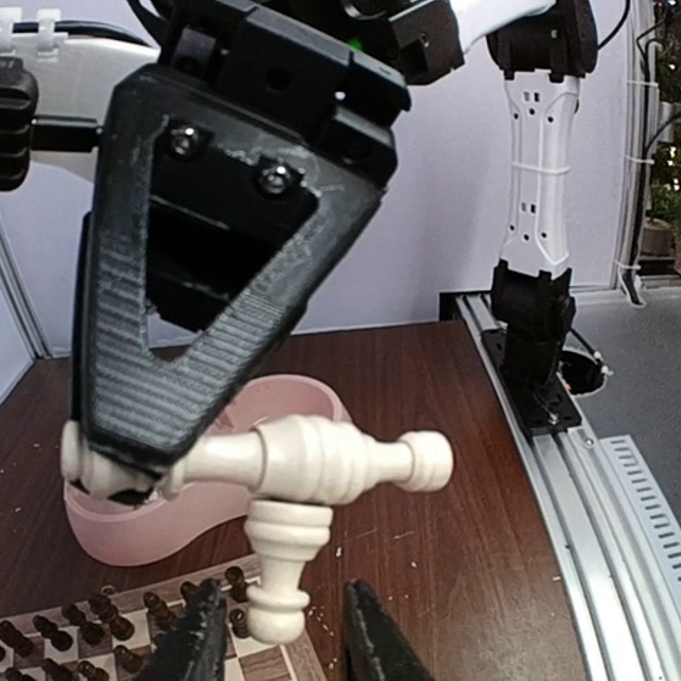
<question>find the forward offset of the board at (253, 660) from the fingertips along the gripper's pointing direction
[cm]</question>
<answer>11.1 centimeters</answer>
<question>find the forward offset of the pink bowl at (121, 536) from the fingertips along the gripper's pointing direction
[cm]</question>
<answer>22.1 centimeters</answer>
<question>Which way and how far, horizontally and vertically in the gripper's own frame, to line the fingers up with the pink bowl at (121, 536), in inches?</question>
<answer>Left 5.6 inches / down 8.7 inches</answer>
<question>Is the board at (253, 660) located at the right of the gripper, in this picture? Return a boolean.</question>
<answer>False</answer>
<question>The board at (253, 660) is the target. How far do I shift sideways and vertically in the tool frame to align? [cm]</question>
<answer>Left 2.1 centimeters / down 22.6 centimeters</answer>
